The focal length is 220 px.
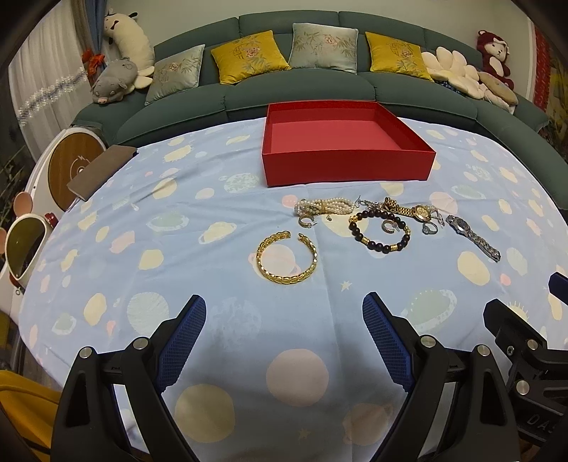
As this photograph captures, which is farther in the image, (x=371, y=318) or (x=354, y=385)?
(x=354, y=385)

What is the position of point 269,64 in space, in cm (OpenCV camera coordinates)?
(-9.3, -100.3, 97.6)

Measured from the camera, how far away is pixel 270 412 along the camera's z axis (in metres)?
0.124

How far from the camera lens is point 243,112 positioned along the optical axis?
2.862ft

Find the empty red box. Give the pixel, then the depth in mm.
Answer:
(346,160), 252 mm

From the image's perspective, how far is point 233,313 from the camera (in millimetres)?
179

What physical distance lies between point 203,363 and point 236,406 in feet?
0.148

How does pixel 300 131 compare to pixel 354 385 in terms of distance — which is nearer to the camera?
pixel 354 385

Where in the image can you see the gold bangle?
(287, 256)

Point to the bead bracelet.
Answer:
(380, 231)

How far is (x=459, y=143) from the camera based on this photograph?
0.359m

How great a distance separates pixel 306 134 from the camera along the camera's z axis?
383 mm

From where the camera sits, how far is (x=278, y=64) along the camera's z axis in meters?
0.989

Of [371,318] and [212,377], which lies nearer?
[371,318]

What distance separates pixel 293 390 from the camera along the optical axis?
134 mm

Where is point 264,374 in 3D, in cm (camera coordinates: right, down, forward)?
(-1.6, 10.3, 14.4)

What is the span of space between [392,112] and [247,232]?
3.312 feet

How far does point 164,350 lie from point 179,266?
164mm

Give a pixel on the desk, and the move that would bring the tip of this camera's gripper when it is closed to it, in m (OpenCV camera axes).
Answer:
[149,227], offset (-0.186, -0.050, 0.130)

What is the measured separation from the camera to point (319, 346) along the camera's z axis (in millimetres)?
155

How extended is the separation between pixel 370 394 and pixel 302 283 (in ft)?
0.369
